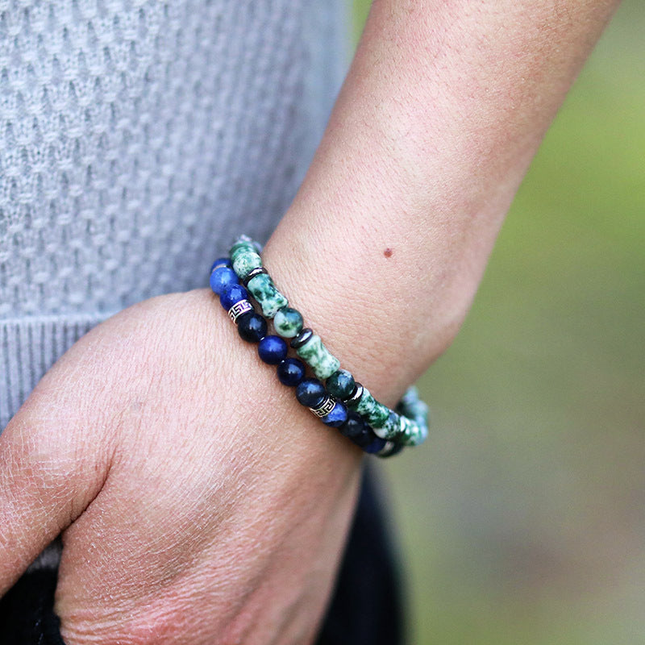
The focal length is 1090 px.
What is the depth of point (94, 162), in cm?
31.4
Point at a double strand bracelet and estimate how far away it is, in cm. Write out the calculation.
Position in the image: (313, 351)
Opposite edges: (213, 263), (400, 448)
Apparent size = √((400 − 213)² + (448 − 263)²) = 263 px
Actual size ≈ 7.3 cm
Depth = focal length × actual size ÷ apparent size = 1090 × 7.3 ÷ 263 = 30.3 cm
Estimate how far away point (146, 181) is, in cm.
32.8
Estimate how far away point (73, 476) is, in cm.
29.0
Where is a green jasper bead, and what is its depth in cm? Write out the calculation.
Position in the image: (318, 357)
Opposite edges: (305, 343), (332, 373)
Apparent size = √((332 − 305)² + (373 − 343)²) = 40 px
Actual size ≈ 1.1 cm
Depth = focal length × actual size ÷ apparent size = 1090 × 1.1 ÷ 40 = 30.0 cm
